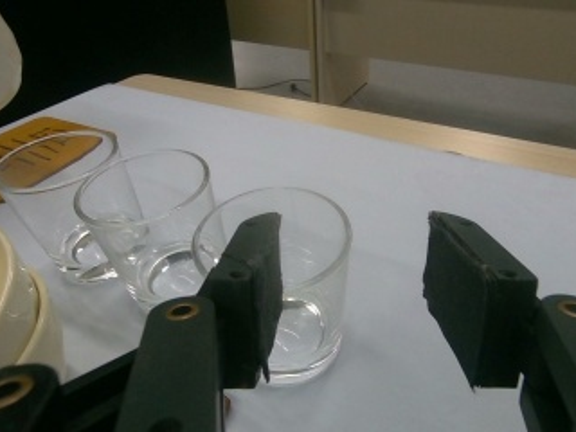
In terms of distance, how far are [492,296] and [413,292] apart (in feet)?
0.64

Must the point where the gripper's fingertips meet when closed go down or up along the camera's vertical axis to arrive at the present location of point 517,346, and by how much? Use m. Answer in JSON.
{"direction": "down", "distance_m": 0.017}

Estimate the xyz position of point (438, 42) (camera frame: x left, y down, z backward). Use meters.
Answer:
(-0.576, -0.666, -1.454)

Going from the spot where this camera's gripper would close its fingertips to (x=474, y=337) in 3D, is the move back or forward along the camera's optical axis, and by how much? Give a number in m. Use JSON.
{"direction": "back", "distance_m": 0.039}

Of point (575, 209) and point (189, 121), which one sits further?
point (189, 121)

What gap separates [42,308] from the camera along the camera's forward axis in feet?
0.61

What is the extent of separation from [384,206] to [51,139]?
251mm

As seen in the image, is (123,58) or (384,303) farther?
(123,58)

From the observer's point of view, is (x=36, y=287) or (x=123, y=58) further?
(x=123, y=58)

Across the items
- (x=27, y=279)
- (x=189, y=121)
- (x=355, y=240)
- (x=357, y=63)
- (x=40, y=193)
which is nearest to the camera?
(x=27, y=279)

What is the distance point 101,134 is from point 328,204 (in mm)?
178

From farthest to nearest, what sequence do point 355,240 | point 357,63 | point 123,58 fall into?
point 357,63 > point 123,58 > point 355,240

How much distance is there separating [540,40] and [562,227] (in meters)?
1.34

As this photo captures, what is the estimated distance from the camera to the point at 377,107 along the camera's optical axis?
2033 mm

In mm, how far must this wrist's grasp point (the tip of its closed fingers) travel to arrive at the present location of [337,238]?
80

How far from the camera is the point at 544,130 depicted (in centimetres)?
172.8

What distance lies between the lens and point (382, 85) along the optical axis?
88.00 inches

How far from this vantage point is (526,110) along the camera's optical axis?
1.89 m

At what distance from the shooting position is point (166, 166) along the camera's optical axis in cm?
25.4

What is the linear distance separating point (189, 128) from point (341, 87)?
1.69 metres

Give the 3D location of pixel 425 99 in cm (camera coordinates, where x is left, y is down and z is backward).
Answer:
(-74.5, -62.8, -206.2)

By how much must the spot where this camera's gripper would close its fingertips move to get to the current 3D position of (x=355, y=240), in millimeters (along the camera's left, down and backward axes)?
(-34, 12, -184)

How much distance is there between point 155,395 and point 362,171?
0.33 meters

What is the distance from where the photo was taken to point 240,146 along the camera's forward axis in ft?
1.40

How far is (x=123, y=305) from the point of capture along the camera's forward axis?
0.879 feet

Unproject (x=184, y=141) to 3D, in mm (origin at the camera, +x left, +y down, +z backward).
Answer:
(114, -83, -444)

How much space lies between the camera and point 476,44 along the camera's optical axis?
4.552 ft
